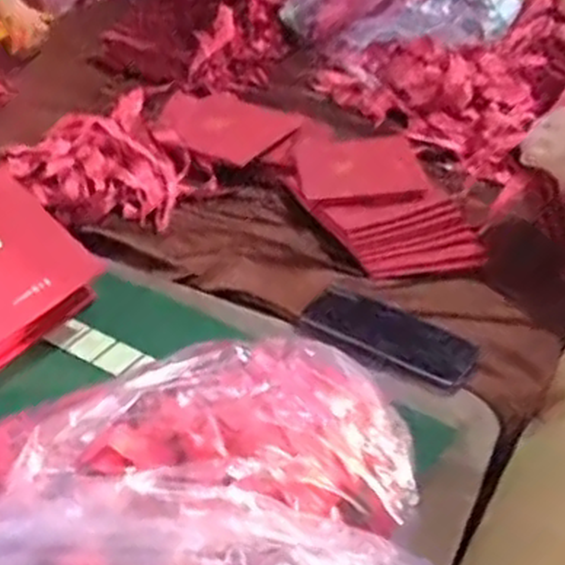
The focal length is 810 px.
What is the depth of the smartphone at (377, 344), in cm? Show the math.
Opposite edges: (306, 305), (473, 372)
True size parallel to the image plane ≈ 17.0 cm
Size in the image = √((473 − 306)² + (372 − 305)²) = 180 px
Depth = focal length × true size / size in the image = 810 × 17.0 / 180 = 76.5 cm
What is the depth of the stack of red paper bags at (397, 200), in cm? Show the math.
Opposite edges: (310, 122), (446, 272)
True size parallel to the image plane ≈ 23.4 cm
Size in the image = √((446 − 310)² + (272 − 122)²) = 202 px
Depth = focal length × true size / size in the image = 810 × 23.4 / 202 = 93.8 cm
